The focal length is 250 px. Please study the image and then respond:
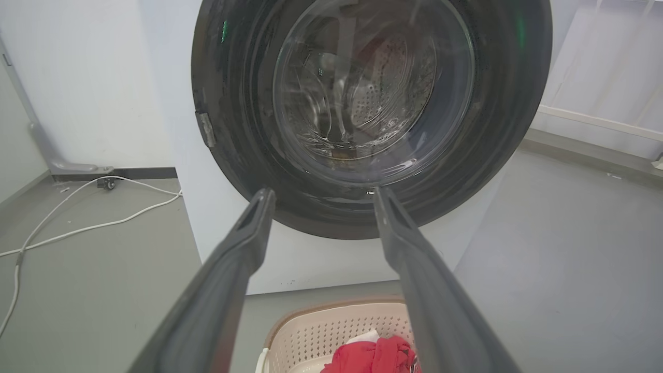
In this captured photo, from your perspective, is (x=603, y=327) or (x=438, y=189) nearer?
(x=438, y=189)

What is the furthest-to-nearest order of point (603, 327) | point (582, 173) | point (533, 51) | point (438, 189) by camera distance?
point (582, 173), point (603, 327), point (438, 189), point (533, 51)

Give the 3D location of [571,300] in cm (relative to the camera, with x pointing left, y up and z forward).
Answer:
(-62.7, -31.6, 63.1)

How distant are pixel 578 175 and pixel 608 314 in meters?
0.826

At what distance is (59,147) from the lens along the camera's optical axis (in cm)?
95.5

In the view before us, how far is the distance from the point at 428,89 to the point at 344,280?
467 millimetres

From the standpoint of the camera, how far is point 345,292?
634mm

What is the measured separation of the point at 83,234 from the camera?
77.4 cm

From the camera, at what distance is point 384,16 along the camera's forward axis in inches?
13.63

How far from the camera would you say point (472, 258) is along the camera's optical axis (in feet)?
2.431

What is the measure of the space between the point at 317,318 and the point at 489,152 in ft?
1.339

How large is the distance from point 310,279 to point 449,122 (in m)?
0.452

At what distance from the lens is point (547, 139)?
140.0 centimetres

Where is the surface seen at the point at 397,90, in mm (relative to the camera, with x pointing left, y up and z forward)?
(-111, 147, 421)

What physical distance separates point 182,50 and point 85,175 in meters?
1.092

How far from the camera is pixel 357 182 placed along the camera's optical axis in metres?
0.465

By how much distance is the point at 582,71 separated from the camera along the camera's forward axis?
48.95 inches

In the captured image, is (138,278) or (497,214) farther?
(497,214)

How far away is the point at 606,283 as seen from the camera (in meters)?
0.675

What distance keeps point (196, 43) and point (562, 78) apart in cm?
175.8

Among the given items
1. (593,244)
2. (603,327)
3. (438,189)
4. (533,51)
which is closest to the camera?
(533,51)

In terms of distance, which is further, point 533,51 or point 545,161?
point 545,161

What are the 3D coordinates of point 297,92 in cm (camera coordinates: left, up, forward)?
(4.9, 12.9, 38.0)
